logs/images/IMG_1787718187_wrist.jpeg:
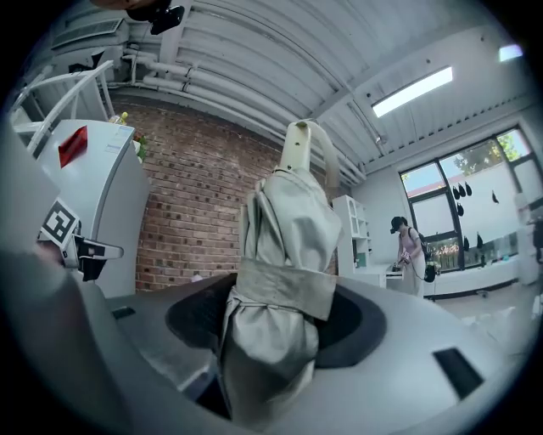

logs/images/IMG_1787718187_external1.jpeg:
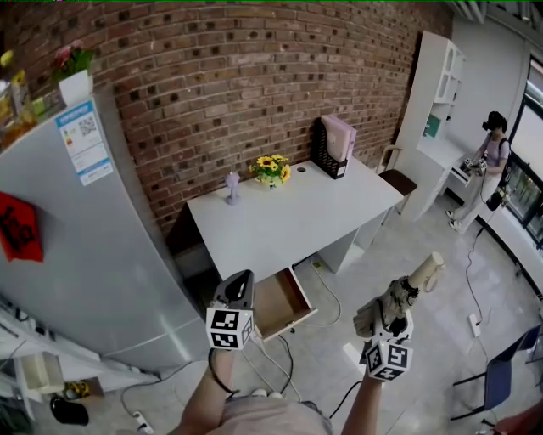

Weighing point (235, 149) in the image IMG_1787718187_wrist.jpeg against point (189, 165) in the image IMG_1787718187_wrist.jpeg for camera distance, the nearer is point (189, 165) in the image IMG_1787718187_wrist.jpeg.
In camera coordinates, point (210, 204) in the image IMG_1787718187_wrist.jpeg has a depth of 1.06 meters.
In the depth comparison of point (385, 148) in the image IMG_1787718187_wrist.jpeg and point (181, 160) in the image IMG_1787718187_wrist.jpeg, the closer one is point (181, 160) in the image IMG_1787718187_wrist.jpeg.
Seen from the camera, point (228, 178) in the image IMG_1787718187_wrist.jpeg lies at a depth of 1.22 meters.
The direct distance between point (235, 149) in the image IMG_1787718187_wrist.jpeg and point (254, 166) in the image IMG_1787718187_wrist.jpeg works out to 0.29 meters.
